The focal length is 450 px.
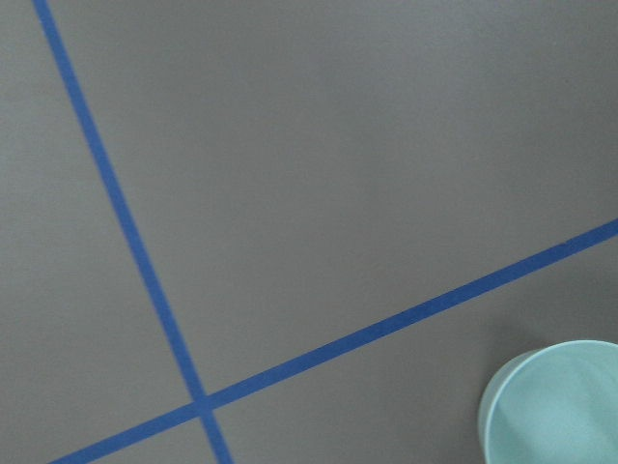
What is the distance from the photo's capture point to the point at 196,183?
1.046 ft

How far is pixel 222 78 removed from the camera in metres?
0.325

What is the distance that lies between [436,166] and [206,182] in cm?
16.3

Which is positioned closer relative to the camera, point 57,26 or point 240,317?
point 240,317

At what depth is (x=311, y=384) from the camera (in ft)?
1.003

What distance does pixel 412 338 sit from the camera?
306 millimetres

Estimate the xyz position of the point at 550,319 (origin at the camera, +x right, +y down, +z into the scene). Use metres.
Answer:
(0.164, 0.058, 0.304)

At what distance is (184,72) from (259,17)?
2.64 inches

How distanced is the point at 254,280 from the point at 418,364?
126 millimetres

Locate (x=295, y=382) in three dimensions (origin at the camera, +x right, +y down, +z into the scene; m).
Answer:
(-0.009, 0.101, 0.306)

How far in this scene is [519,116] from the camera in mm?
316

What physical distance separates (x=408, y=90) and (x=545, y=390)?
8.87 inches

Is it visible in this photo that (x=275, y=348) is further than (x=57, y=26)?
No

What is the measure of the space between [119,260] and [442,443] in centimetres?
25.5

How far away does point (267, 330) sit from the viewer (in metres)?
0.309

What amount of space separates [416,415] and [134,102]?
295mm

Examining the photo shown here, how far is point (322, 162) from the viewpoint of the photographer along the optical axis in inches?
12.51

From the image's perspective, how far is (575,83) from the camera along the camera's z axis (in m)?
0.317

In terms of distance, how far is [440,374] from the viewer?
0.996ft

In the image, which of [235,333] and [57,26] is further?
[57,26]

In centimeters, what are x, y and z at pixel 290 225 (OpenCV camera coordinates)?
(-1.3, -0.6, 31.5)
